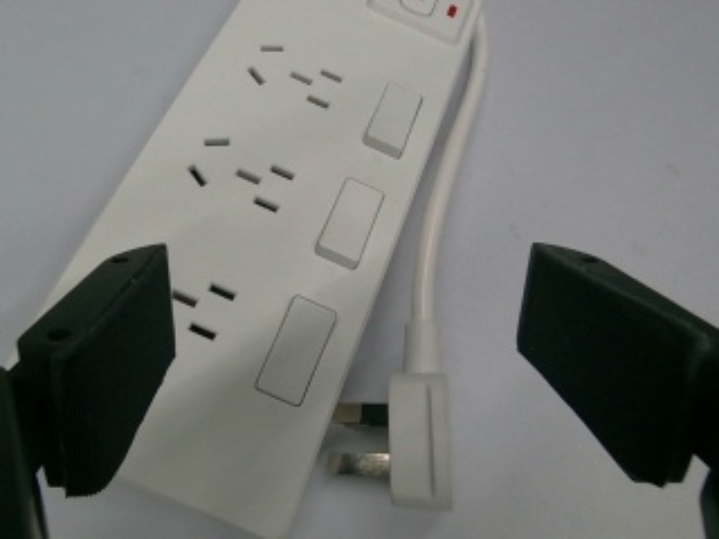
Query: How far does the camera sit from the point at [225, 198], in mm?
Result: That's 148 millimeters.
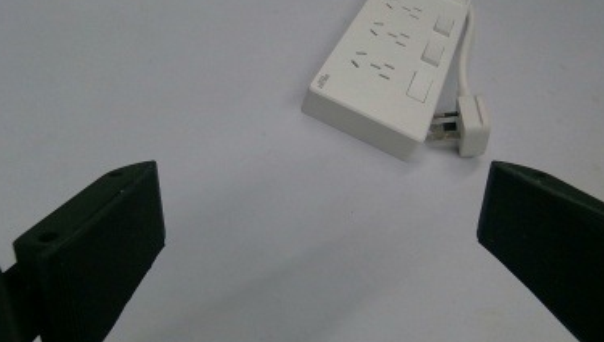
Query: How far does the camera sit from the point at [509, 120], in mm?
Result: That's 288 millimeters.
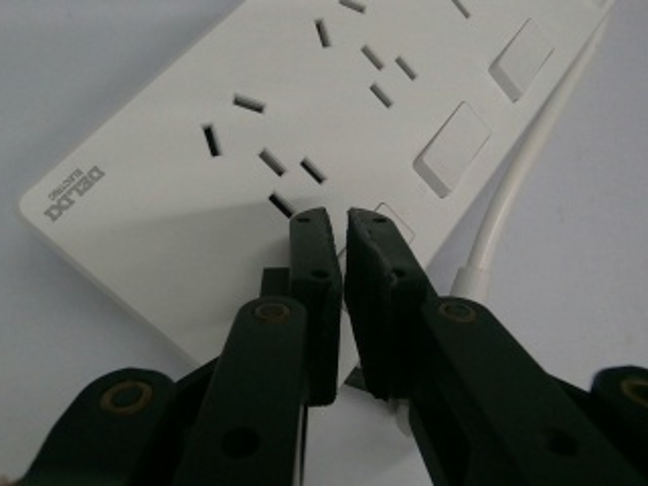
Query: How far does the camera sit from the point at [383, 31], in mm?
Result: That's 126 millimeters.
